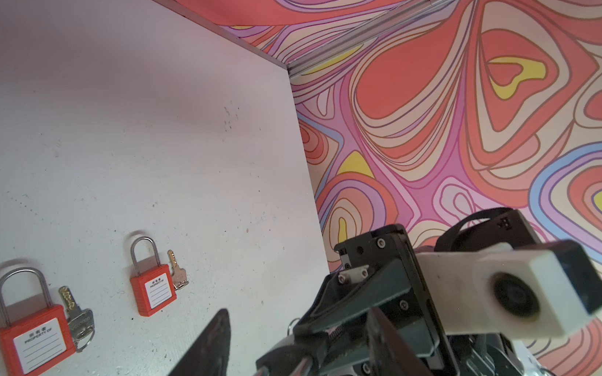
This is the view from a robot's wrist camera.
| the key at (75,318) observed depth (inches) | 9.8 |
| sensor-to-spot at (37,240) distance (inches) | 9.2 |
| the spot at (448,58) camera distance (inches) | 24.0 |
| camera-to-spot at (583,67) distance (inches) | 19.8 |
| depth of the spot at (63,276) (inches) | 9.7 |
